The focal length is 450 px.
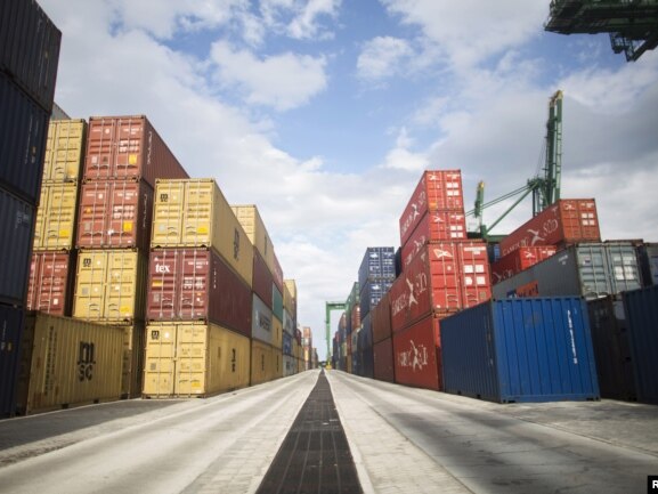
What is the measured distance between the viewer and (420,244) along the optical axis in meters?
26.6

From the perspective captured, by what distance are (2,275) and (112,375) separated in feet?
26.7

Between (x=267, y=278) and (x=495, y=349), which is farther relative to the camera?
(x=267, y=278)

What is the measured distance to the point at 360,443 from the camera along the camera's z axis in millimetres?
8701

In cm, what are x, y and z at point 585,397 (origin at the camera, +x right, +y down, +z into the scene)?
(855, 502, 1512)

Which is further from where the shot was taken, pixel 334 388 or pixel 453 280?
pixel 334 388

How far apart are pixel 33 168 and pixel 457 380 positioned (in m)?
18.0

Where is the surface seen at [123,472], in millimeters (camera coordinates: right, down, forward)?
(-2931, 3223, 6415)

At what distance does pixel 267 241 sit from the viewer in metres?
44.5

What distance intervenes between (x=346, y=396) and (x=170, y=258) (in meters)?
10.7

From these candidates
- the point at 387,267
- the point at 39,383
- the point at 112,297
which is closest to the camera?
the point at 39,383

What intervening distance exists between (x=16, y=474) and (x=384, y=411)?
1043 cm

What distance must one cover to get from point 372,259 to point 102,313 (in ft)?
147

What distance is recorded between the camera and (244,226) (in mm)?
35597

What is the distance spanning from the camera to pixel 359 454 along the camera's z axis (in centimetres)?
761

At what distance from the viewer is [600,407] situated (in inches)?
524

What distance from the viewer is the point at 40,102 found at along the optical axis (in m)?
14.1

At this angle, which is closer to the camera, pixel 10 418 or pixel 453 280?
pixel 10 418

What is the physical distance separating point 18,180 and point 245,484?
38.8 feet

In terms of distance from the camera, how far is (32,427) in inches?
435

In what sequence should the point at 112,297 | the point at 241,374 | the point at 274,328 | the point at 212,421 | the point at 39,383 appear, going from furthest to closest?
the point at 274,328 > the point at 241,374 > the point at 112,297 > the point at 39,383 > the point at 212,421

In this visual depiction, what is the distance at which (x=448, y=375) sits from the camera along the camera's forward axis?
2119 cm

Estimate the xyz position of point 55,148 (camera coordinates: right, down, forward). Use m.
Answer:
(-13.01, -4.66, 21.34)
